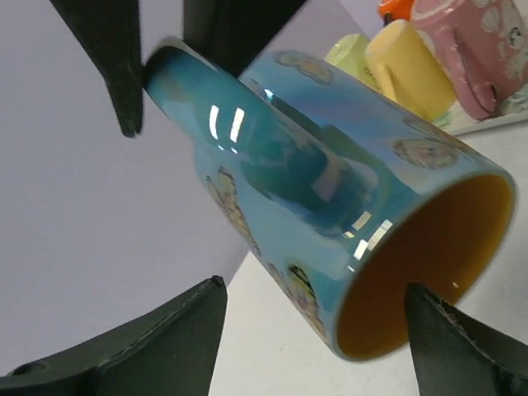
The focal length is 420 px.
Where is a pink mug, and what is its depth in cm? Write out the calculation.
Pixel: (469, 23)
Endpoints: (440, 61), (519, 13)
Apparent span = sqrt((519 - 440)**2 + (61 - 13)**2) = 92 px
Real span ~ 8.3 cm
Distance = focal length * real span / apparent span = 420 * 8.3 / 92 = 37.9 cm
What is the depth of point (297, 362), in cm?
42.7
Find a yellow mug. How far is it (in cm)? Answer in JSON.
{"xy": [346, 55], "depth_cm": 51.3}
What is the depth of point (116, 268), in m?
0.55
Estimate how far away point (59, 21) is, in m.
0.49
